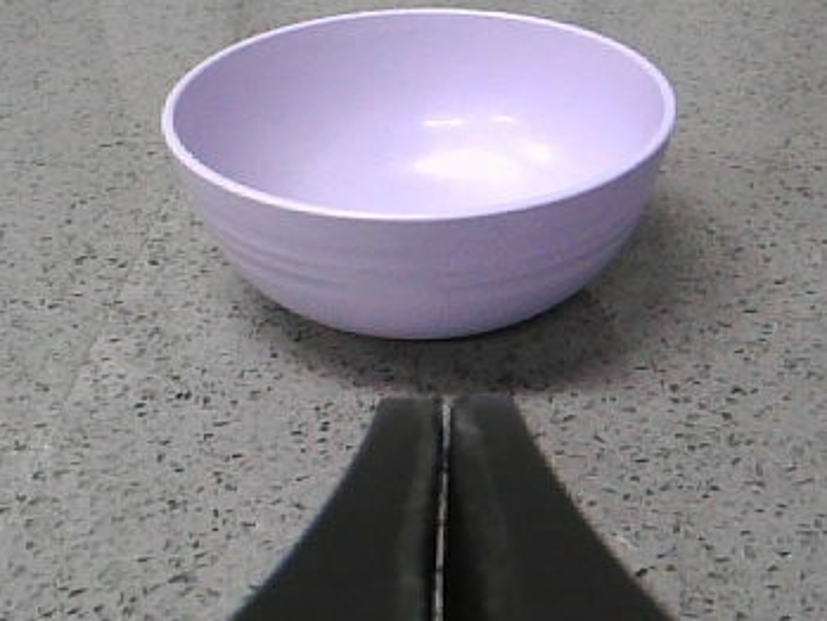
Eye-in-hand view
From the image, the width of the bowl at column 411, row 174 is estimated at 11 centimeters.
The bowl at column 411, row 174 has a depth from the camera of 36 centimeters.
